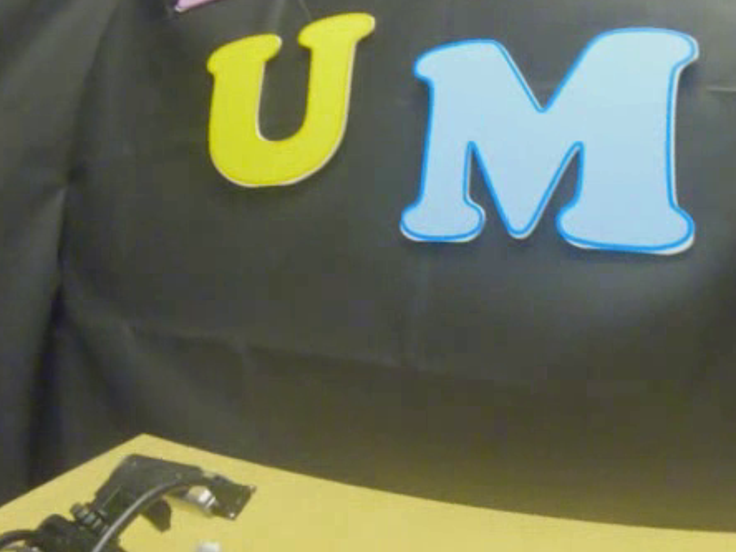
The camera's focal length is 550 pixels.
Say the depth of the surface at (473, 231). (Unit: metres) 0.625 m
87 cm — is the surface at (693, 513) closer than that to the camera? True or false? True
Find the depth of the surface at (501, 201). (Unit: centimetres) 60.4 cm
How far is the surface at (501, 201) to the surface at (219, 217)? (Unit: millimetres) 444 mm
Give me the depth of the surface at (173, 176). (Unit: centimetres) 87.0 cm
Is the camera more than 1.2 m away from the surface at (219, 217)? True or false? False
